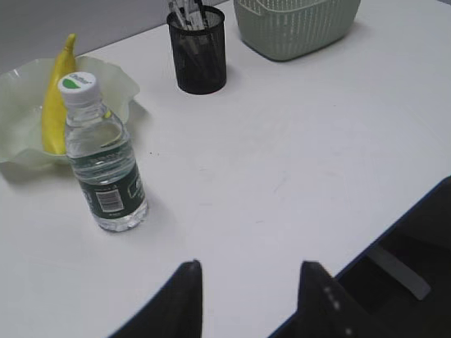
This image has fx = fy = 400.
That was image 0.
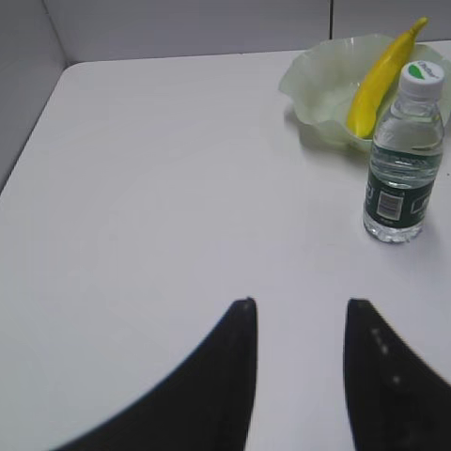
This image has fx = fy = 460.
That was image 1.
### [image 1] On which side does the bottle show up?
Right.

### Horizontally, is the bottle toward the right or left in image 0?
Left.

